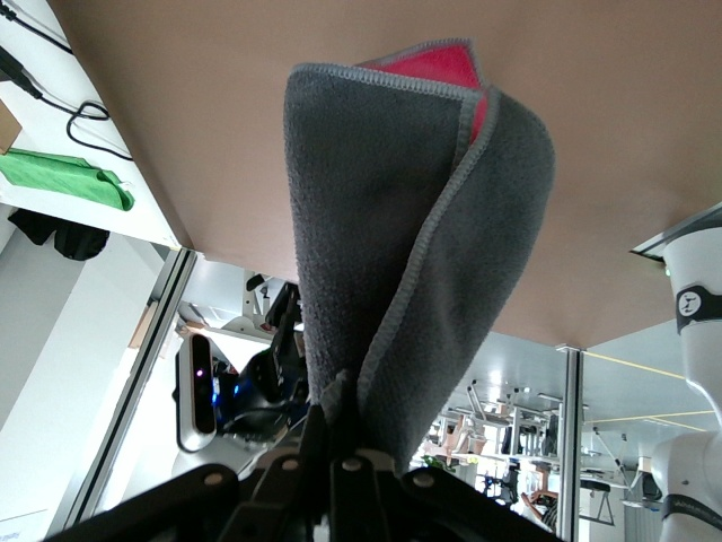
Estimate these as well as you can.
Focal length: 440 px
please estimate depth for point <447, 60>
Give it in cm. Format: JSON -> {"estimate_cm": 20.9}
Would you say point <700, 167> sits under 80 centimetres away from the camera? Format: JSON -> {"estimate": true}
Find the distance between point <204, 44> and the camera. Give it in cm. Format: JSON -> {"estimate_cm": 54.8}
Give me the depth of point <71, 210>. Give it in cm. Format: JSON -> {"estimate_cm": 114.8}
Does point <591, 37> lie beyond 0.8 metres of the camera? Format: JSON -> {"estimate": false}
